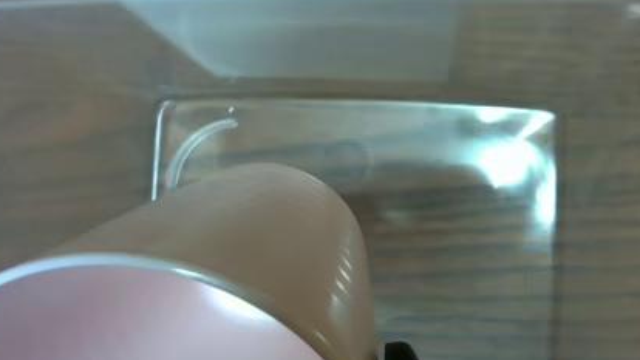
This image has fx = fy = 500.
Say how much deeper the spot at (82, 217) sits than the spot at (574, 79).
0.045 m

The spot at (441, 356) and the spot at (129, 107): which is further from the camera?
The spot at (129, 107)

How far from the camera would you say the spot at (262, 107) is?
0.204 m

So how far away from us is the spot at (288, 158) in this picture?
0.200 m

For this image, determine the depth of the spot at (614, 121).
0.173 m

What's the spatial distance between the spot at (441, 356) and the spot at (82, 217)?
0.159 m

